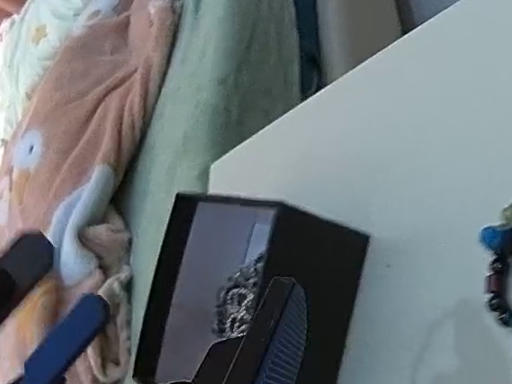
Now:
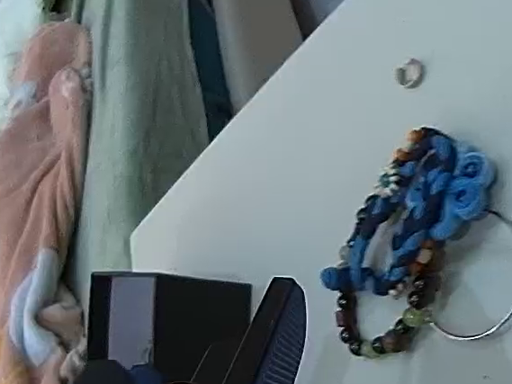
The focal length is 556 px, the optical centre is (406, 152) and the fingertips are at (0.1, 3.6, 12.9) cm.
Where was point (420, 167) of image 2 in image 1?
out of view
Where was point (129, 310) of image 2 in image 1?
[216, 238]
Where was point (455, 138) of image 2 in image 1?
out of view
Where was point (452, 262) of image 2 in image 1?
out of view
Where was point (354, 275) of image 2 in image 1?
out of view
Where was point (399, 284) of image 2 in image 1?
out of view
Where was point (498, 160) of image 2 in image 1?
out of view
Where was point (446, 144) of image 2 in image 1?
out of view
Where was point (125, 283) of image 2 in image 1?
[215, 210]
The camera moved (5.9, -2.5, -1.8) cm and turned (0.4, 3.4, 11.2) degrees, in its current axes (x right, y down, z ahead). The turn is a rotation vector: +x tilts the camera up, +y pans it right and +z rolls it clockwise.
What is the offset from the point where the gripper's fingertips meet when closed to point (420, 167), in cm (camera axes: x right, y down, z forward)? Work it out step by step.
Same point in image 1: out of view, so can't triangulate
Depth by eye ≈ 21.2 cm
Right of the camera = (x − centre x) × depth / focal length = (420 − 406) × 21.2 / 556 = 0.5 cm
Down from the camera = (y − centre y) × depth / focal length = (167 − 152) × 21.2 / 556 = 0.6 cm
Offset = (right, down, depth) − fingertips = (0.5, 0.6, 21.2) − (0.1, 3.6, 12.9) = (0.4, -3.0, 8.3) cm
Between the fingers? no
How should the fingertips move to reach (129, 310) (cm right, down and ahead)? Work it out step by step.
Same point in image 1: (216, 238)
Lens distortion: too large to triangulate
Depth by eye ≈ 31.1 cm
Right of the camera ≈ -17.6 cm
Down from the camera ≈ 10.0 cm
Offset = (right, down, depth) − fingertips = (-17.6, 10.0, 31.1) − (0.1, 3.6, 12.9) = (-17.7, 6.4, 18.2) cm
Between the fingers? no
